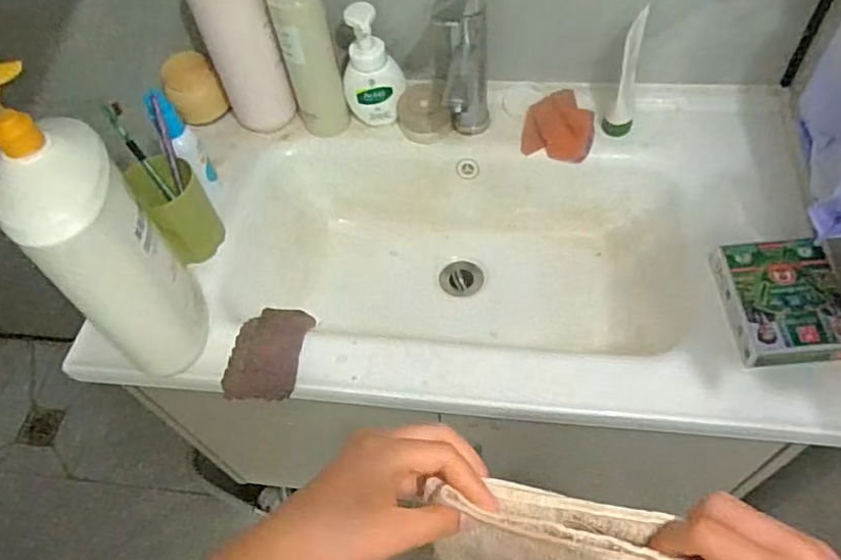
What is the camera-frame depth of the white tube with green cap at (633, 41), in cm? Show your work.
Opposite edges: (650, 6), (612, 137)
Real span across the view: about 16.4 cm
Span in pixels = sqrt((650 - 612)^2 + (137 - 6)^2) = 136 px
Focal length: about 590 px
Distance from the camera = focal length * real span / span in pixels = 590 * 16.4 / 136 = 71.1 cm
